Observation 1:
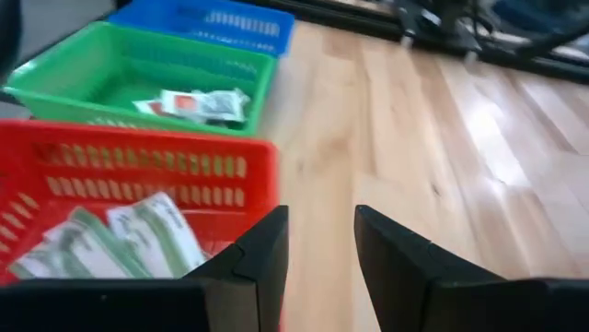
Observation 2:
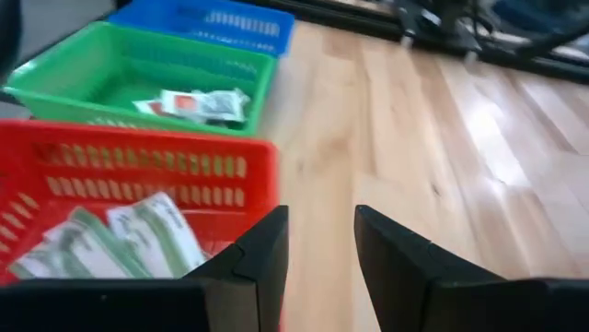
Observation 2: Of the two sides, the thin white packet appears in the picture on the left.
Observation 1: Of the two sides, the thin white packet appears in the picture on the left.
